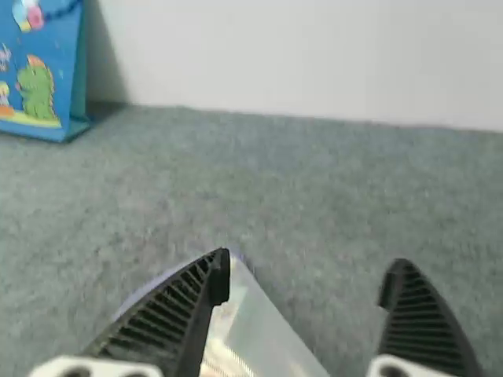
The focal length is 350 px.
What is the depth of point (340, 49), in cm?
50.2
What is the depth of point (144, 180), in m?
0.479
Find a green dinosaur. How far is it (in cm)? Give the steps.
Position in the image: (35, 80)
Opposite edges: (33, 56), (38, 119)
Apparent span = sqrt((38 - 33)^2 + (119 - 56)^2) = 63 px
Real span ≈ 9.9 cm
Distance from the camera = focal length * real span / apparent span = 350 * 9.9 / 63 = 55.0 cm
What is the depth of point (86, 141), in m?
0.568
